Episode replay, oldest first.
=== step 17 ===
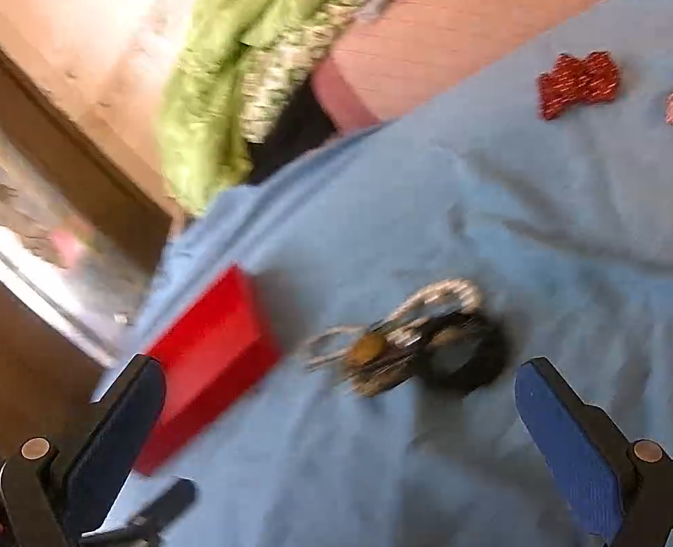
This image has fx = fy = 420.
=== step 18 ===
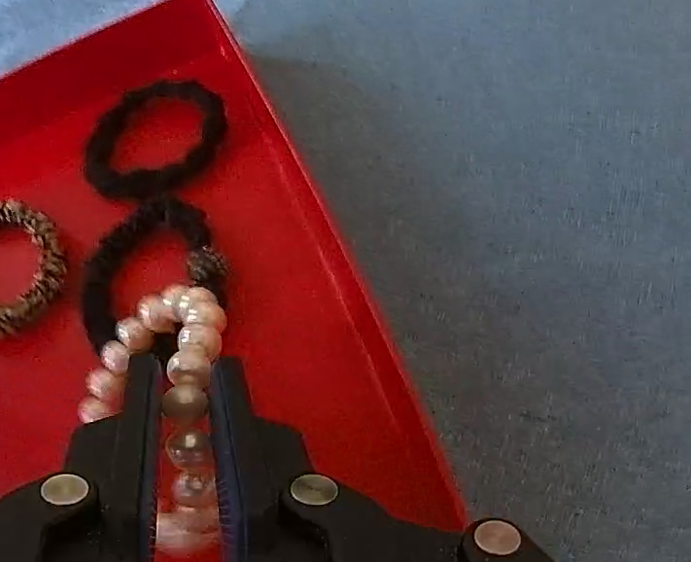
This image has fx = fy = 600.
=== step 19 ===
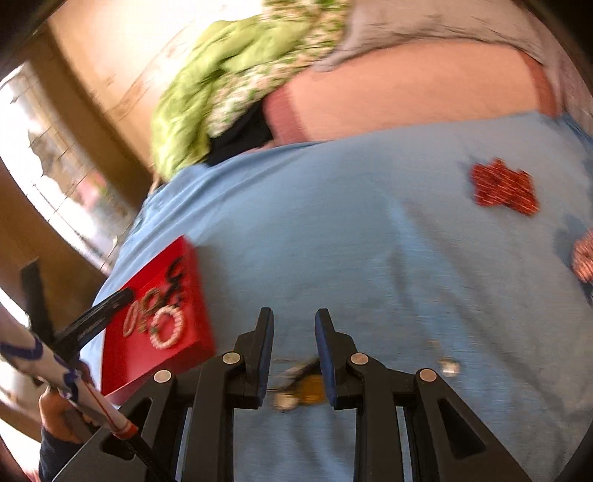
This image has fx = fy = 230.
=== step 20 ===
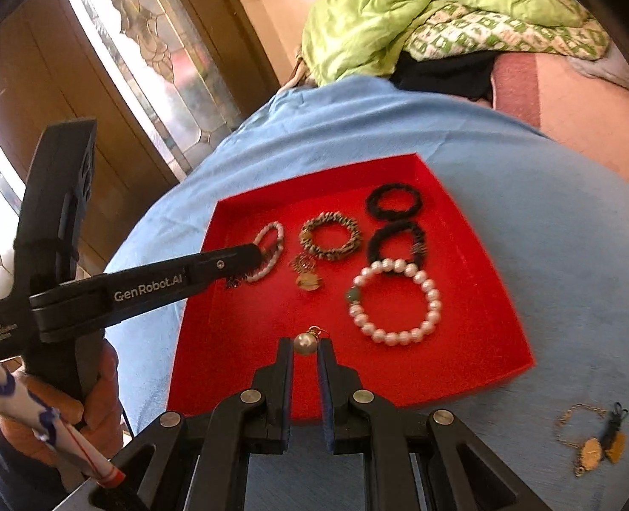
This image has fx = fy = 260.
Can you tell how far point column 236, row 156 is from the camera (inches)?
17in
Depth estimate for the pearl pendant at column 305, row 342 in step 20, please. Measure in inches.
5in
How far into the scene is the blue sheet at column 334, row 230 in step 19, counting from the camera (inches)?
11in
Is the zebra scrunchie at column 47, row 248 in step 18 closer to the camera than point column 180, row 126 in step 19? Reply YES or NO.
YES
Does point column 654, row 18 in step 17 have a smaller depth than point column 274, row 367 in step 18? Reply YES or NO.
NO
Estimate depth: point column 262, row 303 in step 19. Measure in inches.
10in
